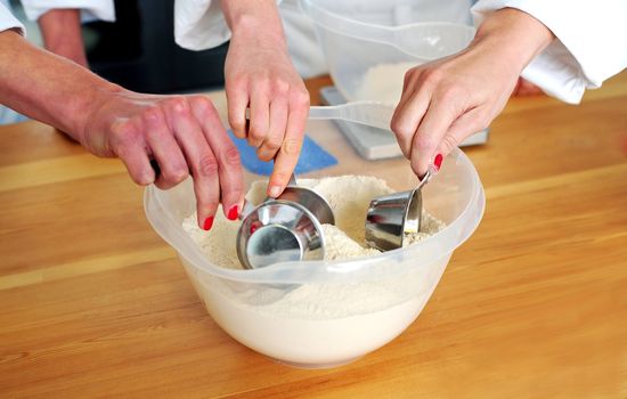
Question: The clear plastic container seen at (330, 287) or the blue cloth, which one's closer?
Answer: The clear plastic container

Question: Give me the range from the camera to the surface at (592, 78). No need to be exact.
Answer: 45 inches

Question: Guess how far the metal measuring cup seen at (284, 228) is from the lens. No need to be exact.
Answer: 36 inches

Question: What's the distance between the metal measuring cup seen at (284, 228) and the clear plastic container seen at (330, 287)? No need to be exact.
Answer: 3 inches

Question: How far off is the surface at (502, 135) from whoever took this picture? No need to be exact.
Answer: 51 inches

Question: How far is the surface at (79, 236) from where the picture was taken? No need to be exact.
Answer: 44 inches

Question: I want to know how far the surface at (414, 95) is from the camera. No need to be exact.
Answer: 39 inches

Question: How much is the distance from the surface at (502, 135) to the blue cloth seen at (304, 161)? No need to be exact.
Answer: 12 inches

